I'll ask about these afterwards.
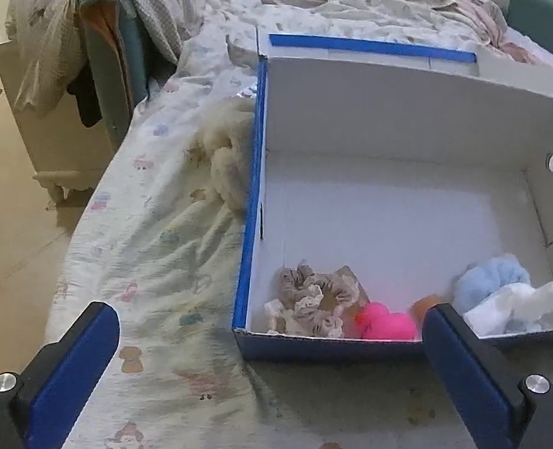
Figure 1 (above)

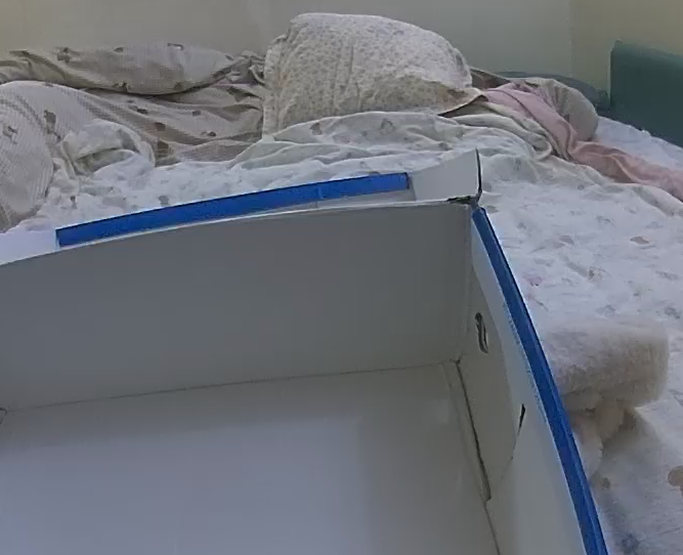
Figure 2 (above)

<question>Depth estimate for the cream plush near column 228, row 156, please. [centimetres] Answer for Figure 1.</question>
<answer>36.6 centimetres</answer>
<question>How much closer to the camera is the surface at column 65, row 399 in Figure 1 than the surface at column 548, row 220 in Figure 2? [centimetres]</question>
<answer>74.6 centimetres</answer>
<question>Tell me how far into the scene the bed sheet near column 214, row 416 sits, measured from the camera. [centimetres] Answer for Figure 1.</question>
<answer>24.3 centimetres</answer>
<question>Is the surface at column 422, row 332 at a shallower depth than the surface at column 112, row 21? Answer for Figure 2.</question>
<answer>yes</answer>
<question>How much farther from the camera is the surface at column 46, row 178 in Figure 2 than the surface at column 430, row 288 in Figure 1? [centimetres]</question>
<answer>72.4 centimetres</answer>
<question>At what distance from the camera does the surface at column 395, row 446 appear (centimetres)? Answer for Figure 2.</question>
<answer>36.1 centimetres</answer>
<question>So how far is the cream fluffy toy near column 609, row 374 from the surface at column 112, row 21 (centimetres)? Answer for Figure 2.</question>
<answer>167.5 centimetres</answer>
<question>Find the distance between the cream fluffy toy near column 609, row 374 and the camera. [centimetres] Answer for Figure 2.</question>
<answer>36.0 centimetres</answer>
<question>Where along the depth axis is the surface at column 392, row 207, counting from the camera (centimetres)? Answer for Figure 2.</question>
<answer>34.3 centimetres</answer>
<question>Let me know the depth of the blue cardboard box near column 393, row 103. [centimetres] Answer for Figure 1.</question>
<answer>32.2 centimetres</answer>
